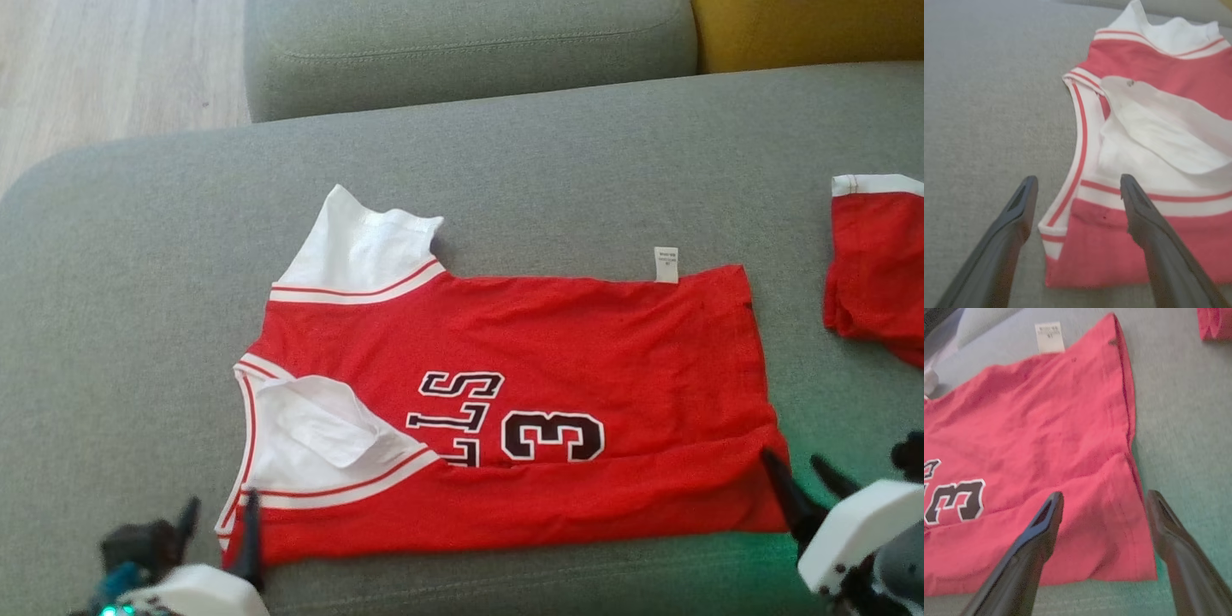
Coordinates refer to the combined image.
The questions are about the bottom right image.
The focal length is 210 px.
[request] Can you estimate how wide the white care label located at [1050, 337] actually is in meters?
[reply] 0.027
